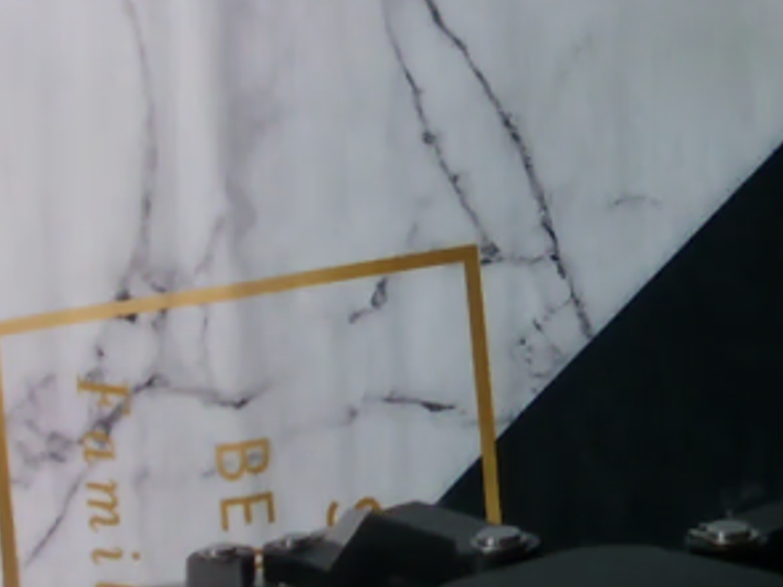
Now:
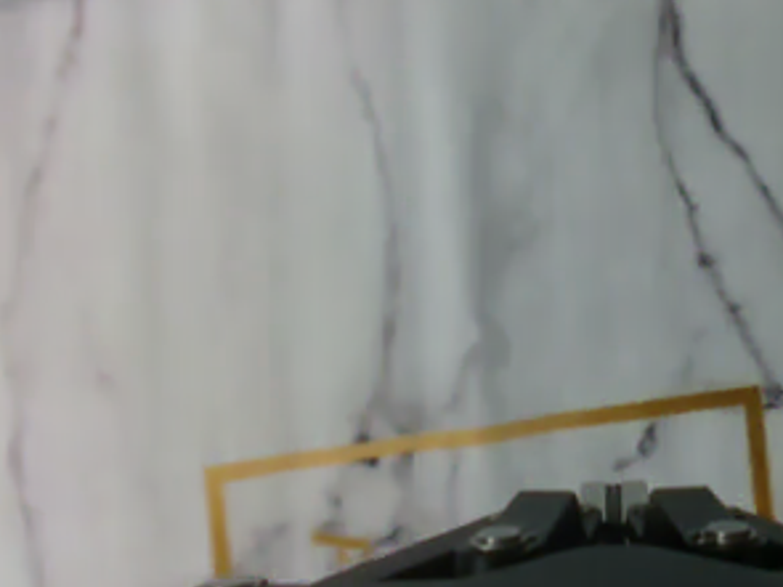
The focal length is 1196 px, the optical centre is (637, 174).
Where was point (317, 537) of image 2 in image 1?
[82, 385]
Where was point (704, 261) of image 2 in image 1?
[428, 138]
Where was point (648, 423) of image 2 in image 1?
[380, 279]
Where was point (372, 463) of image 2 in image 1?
[132, 318]
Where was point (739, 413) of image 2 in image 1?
[459, 268]
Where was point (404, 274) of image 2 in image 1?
[162, 151]
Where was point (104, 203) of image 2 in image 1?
out of view
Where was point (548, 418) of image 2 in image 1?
[290, 276]
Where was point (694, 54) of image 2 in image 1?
out of view
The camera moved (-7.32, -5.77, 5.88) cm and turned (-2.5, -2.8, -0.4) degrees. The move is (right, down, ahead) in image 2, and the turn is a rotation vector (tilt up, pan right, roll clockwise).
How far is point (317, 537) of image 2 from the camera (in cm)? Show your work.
In image 1: (82, 385)
Lens distortion: small
Corrected for the turn = (82, 385) rotated by (2.5, 2.8, 0.4) degrees = (154, 324)
Disparity in y = 324 - 537 = -213 px
Pixels from centre = 324 - 174 = 150 px
Depth = (focal length · move down - pixels from centre · move ahead) / disparity = (1196 · (-5.77) - 150 · 5.88) / (-213) = (-6900.92 - 882) / (-213) = -7782.92 / (-213) = 36.5 cm
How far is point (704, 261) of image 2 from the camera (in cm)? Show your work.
In image 1: (428, 138)
Lens distortion: small
Corrected for the turn = (428, 138) rotated by (2.5, 2.8, 0.4) degrees = (488, 85)
Disparity in x = 488 - 704 = -216 px
Pixels from centre = 488 - 637 = -149 px
Depth = (focal length · move right - pixels from centre · move ahead) / disparity = (1196 · (-7.32) - (-149) · 5.88) / (-216) = (-8754.72 - (-876.12)) / (-216) = -7878.6 / (-216) = 36.5 cm
